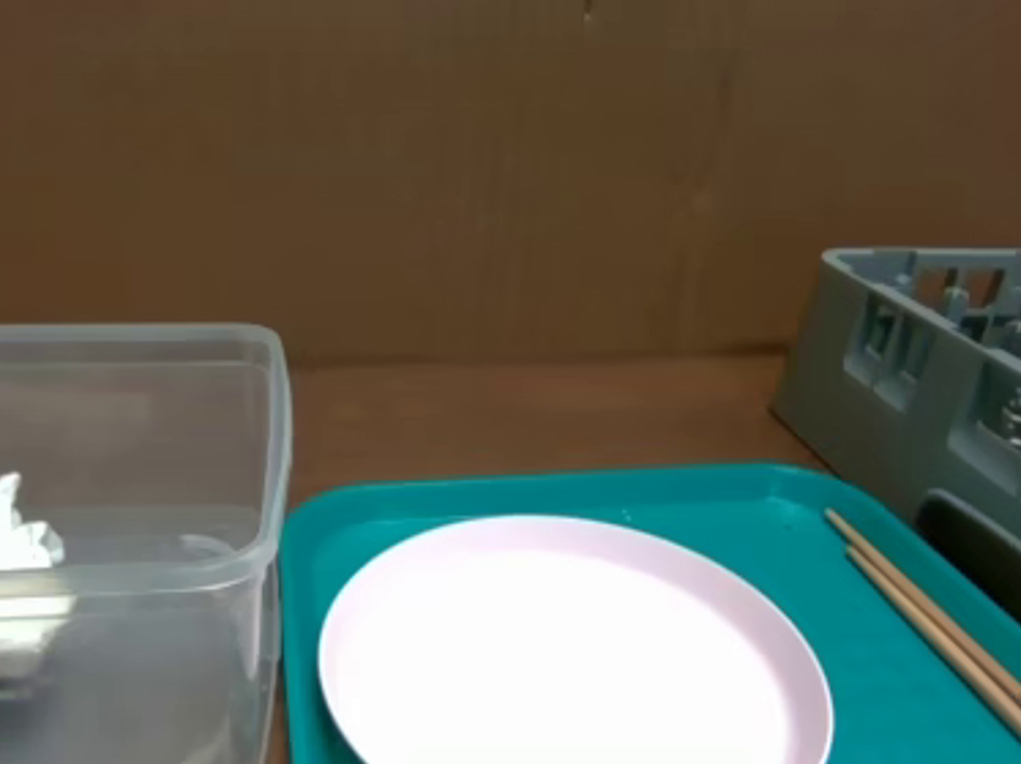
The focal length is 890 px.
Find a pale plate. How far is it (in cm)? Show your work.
Position in the image: (577, 686)
Edges: (324, 685), (831, 705)
Size in the image = √((831 − 324)² + (705 − 685)²) = 507 px
True size ≈ 18.2 cm
Distance = focal length × true size ÷ size in the image = 890 × 18.2 ÷ 507 = 31.9 cm
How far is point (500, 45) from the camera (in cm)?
53.0
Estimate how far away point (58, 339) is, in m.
0.37
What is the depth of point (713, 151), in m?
0.58
